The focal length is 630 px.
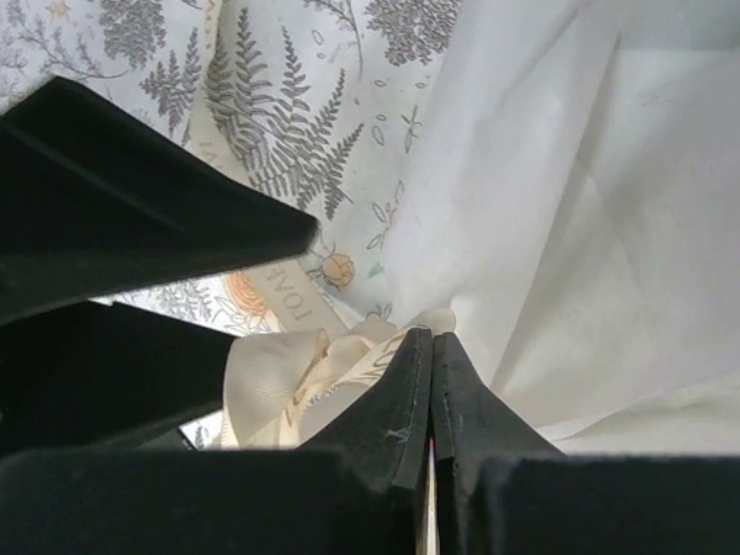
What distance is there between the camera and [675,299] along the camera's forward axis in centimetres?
17.6

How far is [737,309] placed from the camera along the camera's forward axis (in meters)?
0.168

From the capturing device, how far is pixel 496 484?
3.4 cm

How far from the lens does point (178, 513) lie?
0.033 m

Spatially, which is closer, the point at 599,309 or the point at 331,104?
the point at 599,309

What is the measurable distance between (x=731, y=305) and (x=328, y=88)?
209 mm

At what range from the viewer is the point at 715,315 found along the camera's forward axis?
171 millimetres

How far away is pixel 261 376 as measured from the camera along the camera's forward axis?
208mm

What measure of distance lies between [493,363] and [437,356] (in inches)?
3.01

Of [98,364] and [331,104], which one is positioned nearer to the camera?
[98,364]

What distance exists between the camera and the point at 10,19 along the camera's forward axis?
44.5cm

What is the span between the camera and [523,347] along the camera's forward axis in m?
0.195

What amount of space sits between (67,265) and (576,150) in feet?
0.448

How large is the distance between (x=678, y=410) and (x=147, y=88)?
1.082 feet

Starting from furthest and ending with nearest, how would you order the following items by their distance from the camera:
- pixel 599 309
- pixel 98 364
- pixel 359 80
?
pixel 359 80 → pixel 98 364 → pixel 599 309

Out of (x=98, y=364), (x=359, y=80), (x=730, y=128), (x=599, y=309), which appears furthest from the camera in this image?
(x=359, y=80)

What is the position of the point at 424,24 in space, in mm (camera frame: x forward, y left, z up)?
(274, -24, 112)

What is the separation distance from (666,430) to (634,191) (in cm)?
7.7

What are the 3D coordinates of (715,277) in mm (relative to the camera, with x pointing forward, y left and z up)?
(170, -99, 0)

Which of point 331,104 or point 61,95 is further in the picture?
point 331,104

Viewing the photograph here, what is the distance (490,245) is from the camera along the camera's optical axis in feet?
0.613

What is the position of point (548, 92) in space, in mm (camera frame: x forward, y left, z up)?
(174, -51, 53)
